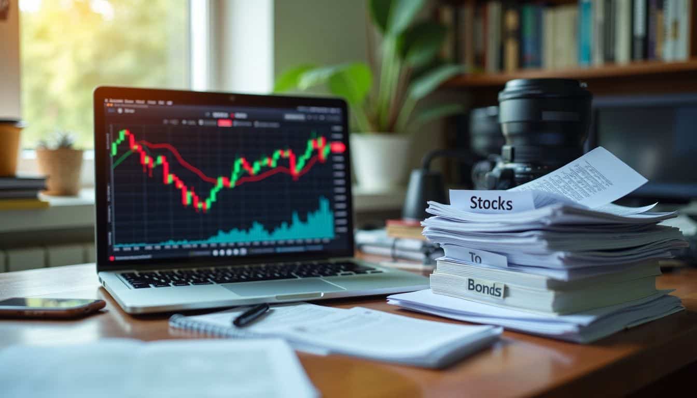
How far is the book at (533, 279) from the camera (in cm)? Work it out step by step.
Edges: (433, 272), (658, 275)
Actual span ≈ 26.1 cm
Apparent span = √((658 - 433)² + (275 - 272)²) = 225 px
Focal length ≈ 670 px
Distance from the camera = focal length × actual span / apparent span = 670 × 26.1 / 225 = 77.7 cm
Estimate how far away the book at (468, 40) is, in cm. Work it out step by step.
Edges: (467, 0), (467, 71)
Actual span ≈ 27.1 cm
Apparent span = 71 - 0 = 71 px
Distance from the camera = focal length × actual span / apparent span = 670 × 27.1 / 71 = 255.7 cm
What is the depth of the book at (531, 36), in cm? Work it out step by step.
Edges: (531, 4), (531, 68)
Actual span ≈ 23.2 cm
Apparent span = 68 - 4 = 64 px
Distance from the camera = focal length × actual span / apparent span = 670 × 23.2 / 64 = 242.9 cm
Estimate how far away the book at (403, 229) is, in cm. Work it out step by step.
Edges: (385, 227), (422, 231)
Actual span ≈ 7.2 cm
Apparent span = √((422 - 385)² + (231 - 227)²) = 37 px
Distance from the camera = focal length × actual span / apparent span = 670 × 7.2 / 37 = 130.4 cm
